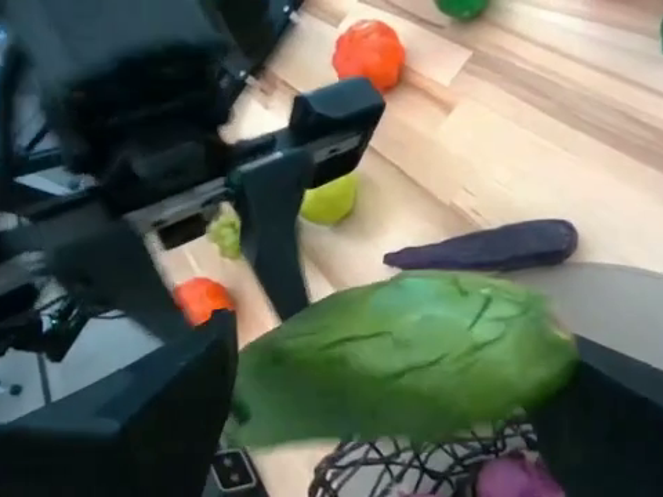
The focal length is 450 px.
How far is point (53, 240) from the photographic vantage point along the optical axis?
13.3cm

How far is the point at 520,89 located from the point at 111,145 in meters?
0.371

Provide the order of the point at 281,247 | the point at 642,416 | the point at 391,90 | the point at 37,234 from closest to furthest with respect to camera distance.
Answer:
the point at 642,416, the point at 37,234, the point at 281,247, the point at 391,90

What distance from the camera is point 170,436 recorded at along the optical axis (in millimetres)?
70

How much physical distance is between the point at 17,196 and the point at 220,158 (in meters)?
0.560

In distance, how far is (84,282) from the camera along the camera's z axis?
14.1 centimetres

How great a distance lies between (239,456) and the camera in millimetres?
465

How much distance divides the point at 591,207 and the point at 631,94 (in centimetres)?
9.6

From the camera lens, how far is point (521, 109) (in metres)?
0.400

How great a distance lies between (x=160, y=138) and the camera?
0.157 meters

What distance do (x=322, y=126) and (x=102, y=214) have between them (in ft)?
0.282

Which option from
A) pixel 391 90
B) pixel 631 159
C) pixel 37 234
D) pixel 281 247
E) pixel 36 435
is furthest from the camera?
pixel 391 90

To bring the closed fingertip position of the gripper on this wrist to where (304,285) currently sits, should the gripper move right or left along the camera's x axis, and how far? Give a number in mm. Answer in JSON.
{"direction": "left", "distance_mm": 21}

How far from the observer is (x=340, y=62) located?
1.566 feet

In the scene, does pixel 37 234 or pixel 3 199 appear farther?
pixel 3 199

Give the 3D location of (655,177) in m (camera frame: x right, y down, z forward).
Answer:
(0.238, -0.052, 0.324)

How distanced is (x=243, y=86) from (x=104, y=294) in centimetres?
58.8

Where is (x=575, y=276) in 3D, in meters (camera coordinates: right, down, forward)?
(0.186, 0.022, 0.337)

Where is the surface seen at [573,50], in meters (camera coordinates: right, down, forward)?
(0.211, -0.172, 0.386)

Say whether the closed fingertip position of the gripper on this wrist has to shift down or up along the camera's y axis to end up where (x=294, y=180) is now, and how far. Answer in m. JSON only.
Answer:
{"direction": "up", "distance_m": 0.045}

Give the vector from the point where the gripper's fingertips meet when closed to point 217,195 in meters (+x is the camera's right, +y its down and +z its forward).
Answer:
(-0.057, -0.041, 0.070)

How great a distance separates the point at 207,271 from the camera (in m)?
0.606

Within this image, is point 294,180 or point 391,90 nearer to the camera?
point 294,180

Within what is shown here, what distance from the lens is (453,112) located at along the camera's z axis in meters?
0.442

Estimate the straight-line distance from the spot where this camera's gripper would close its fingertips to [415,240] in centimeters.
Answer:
32.9

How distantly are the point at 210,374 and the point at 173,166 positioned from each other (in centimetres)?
9.6
